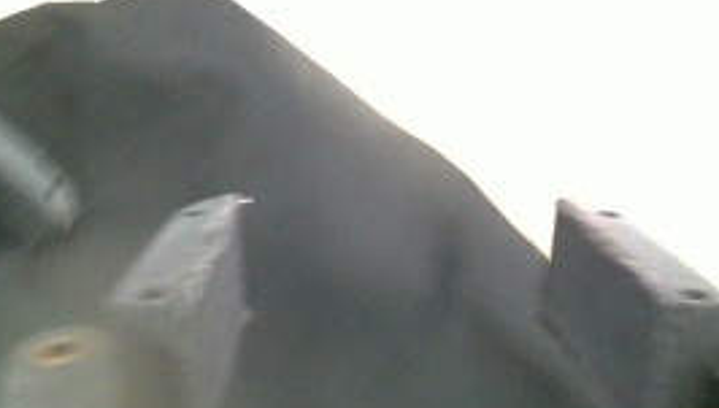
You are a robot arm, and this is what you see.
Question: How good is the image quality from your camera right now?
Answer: The image is blurry and grainy, with an overexposed white background.

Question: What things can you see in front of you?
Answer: I can see two gray gripper fingers with small holes, a large dark gray surface that looks like fabric, a rounded gray part at the lower left, and a bright white background.

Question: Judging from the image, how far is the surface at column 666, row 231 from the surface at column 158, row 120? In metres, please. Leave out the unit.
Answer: 0.184

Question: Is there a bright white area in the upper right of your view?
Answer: Yes, there is.

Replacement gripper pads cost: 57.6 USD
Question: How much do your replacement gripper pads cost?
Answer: 57.6 USD

